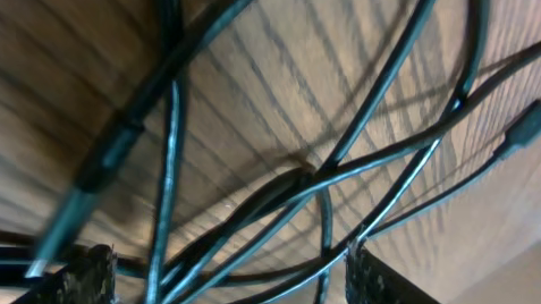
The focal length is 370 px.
Between pixel [509, 169] and pixel [364, 283], the lens is nearest to pixel [364, 283].
Of pixel [490, 254] and pixel [357, 148], the camera is closer to pixel [357, 148].
Pixel [18, 250] appears at a camera distance of 3 inches.
